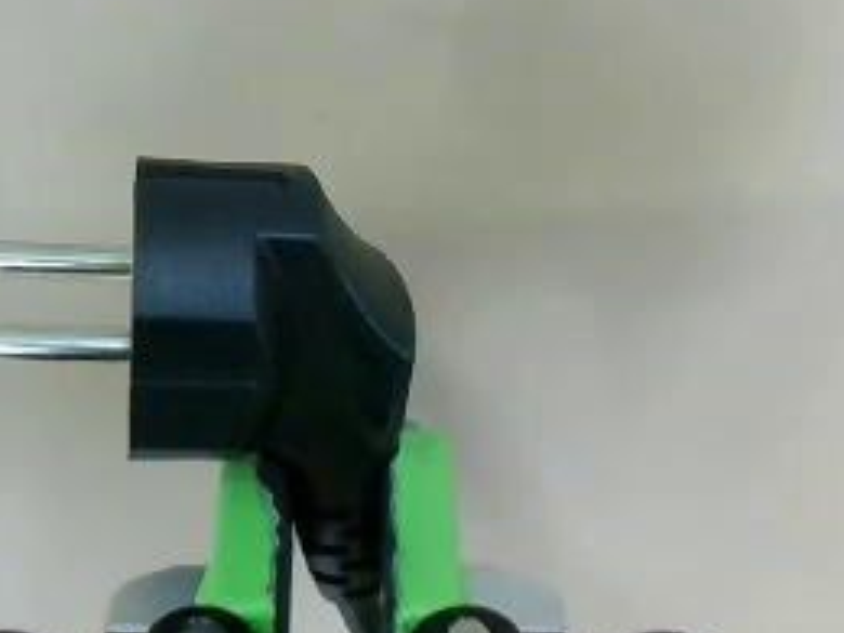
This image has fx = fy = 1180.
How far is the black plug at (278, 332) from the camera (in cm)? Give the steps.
Actual size ≈ 3.0 cm
Opposite edges: (184, 456), (353, 234)
Size in the image = √((353 − 184)² + (456 − 234)²) = 279 px
Depth = focal length × actual size ÷ size in the image = 1180 × 3.0 ÷ 279 = 12.7 cm
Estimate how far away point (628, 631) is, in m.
0.23
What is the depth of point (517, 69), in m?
0.20
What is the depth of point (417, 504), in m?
0.12
